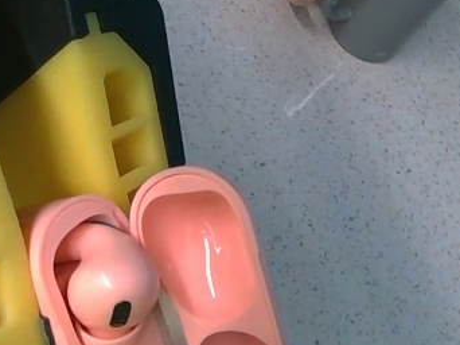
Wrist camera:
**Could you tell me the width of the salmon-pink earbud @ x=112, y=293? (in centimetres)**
~2 centimetres.

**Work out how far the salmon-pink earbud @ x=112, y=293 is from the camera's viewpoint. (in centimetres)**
~8 centimetres.

